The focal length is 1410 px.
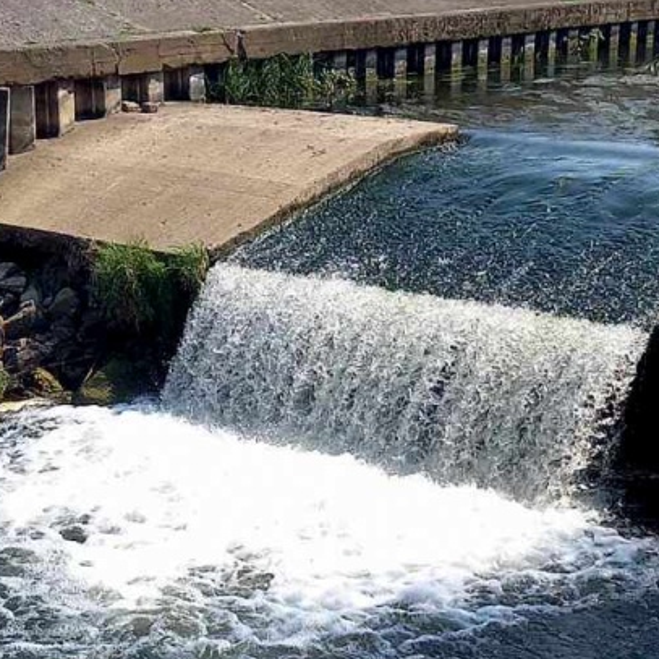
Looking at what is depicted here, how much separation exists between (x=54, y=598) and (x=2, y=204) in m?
5.59

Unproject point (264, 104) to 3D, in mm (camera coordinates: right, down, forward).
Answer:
(-785, -2735, 17064)

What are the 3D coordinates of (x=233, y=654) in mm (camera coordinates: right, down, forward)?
(-534, 1824, 8041)

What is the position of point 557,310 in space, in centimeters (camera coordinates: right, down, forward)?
(175, -15, 1081)

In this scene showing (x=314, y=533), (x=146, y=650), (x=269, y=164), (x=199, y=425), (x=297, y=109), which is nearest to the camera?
(x=146, y=650)

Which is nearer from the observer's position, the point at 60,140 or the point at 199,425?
the point at 199,425

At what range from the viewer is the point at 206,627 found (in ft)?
27.5

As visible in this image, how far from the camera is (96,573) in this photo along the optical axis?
9070 millimetres

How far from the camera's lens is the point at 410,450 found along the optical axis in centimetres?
1055

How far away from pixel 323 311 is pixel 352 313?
26 cm

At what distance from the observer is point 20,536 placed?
376 inches

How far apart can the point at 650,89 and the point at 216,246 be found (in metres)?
10.1

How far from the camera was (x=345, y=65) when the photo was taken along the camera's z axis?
18616 mm

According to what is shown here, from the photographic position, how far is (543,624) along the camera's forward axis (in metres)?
8.22

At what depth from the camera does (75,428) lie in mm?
11374

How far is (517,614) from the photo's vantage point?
835cm

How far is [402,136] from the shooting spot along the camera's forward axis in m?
14.7

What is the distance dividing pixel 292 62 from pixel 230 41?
3.75ft

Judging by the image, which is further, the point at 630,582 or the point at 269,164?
the point at 269,164

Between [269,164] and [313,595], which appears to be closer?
[313,595]

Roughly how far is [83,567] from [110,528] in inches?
22.8

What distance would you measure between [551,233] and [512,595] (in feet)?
15.1

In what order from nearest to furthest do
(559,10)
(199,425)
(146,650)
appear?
(146,650)
(199,425)
(559,10)
